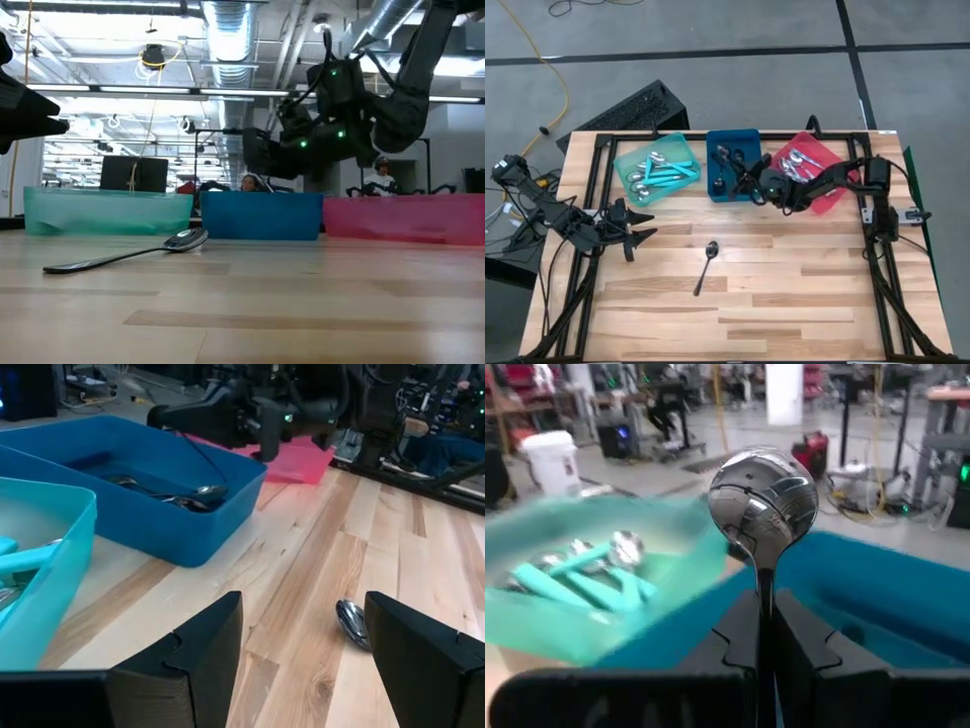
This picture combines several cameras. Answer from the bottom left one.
In this image, the loose spoon near (354, 623) sits on the gripper's right.
The estimated depth of the loose spoon near (354, 623) from the camera is 287 millimetres.
In the gripper's frame, the loose spoon near (354, 623) sits relative to its pointing line, up or down, at 104 millimetres down.
